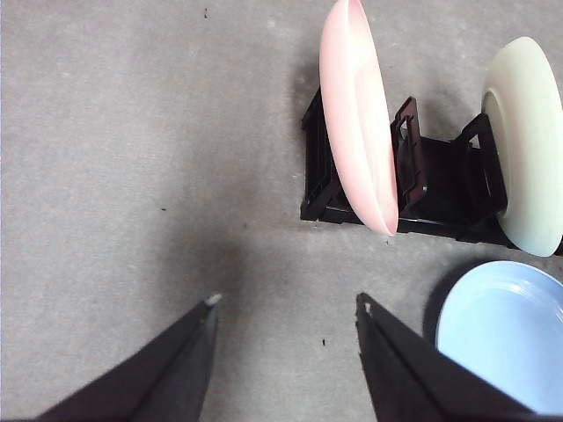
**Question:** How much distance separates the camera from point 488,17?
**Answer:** ~615 mm

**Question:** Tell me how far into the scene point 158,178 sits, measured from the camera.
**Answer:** ~361 mm

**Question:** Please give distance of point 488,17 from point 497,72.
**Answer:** ~349 mm

